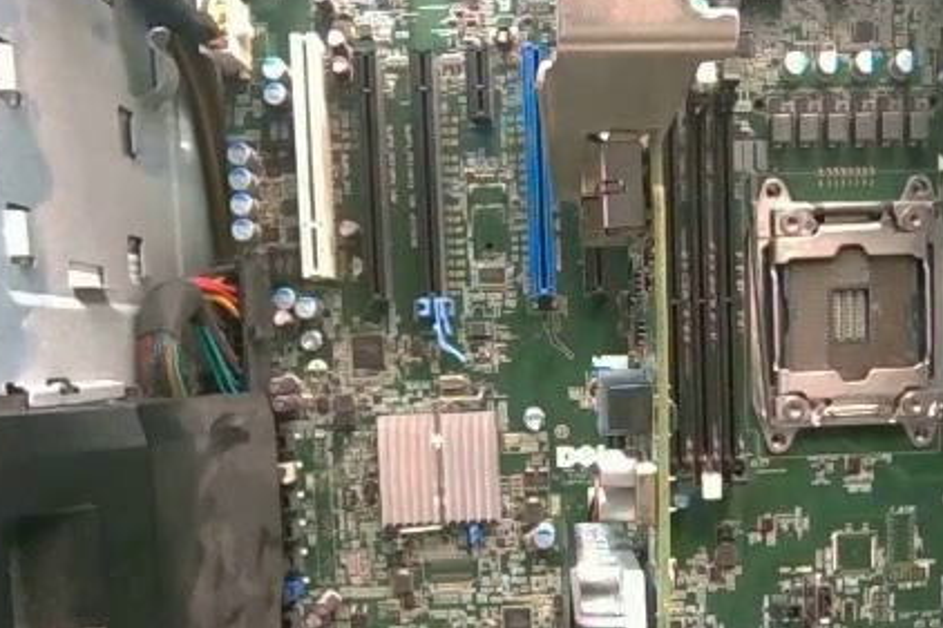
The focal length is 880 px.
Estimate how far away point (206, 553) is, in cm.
25.0
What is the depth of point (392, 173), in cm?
32.6
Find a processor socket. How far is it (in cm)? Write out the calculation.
Position in the image: (850, 282)
Edge pixels: (845, 204), (851, 425)
Size in pixels = √((851 - 845)² + (425 - 204)²) = 221 px
Actual size ≈ 8.3 cm
Depth = focal length · actual size / size in pixels = 880 · 8.3 / 221 = 33.0 cm
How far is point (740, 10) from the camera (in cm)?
32.4
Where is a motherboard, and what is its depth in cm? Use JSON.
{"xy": [874, 461], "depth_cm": 34.0}
